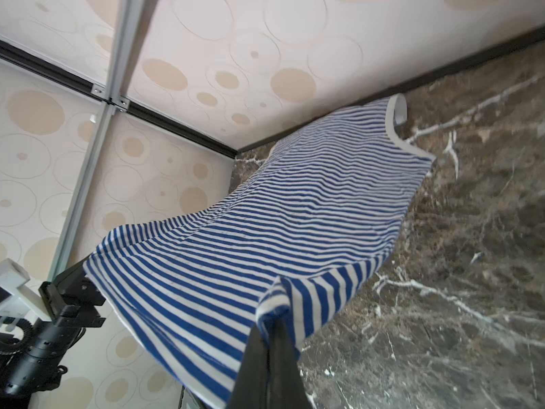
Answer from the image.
[request] Under 40 centimeters from the camera, pixel (87,233)?
[reply] No
[request] depth from camera for pixel (160,212)
Give it in cm. Tell me briefly.
[reply] Looking through the camera, pixel (160,212) is about 75.7 centimeters away.
[request] Range to pixel (22,48), in cm? Tell me briefly.
[reply] Along the camera's viewing axis, pixel (22,48) is 53.2 centimeters out.
[request] For pixel (454,346) and pixel (188,153), whose distance to the camera is larger? Tell me briefly.
[reply] Comparing pixel (454,346) with pixel (188,153), the object at greater depth is pixel (188,153).
[request] the camera and pixel (237,203) more than 84 centimeters apart?
[reply] No
[request] Along the viewing direction, how far away is pixel (112,388), in cm? Tell me briefly.
[reply] In this image, the depth of pixel (112,388) is roughly 65.8 centimeters.
[request] Can you measure pixel (160,212) to pixel (188,153), in cm? Tell me briefly.
[reply] The 3D distance between pixel (160,212) and pixel (188,153) comes to 22.0 centimeters.
[request] From pixel (87,233), how far is pixel (112,388), in cm? Tell me briefly.
[reply] Measured point to point, pixel (87,233) and pixel (112,388) are 42.6 centimeters apart.
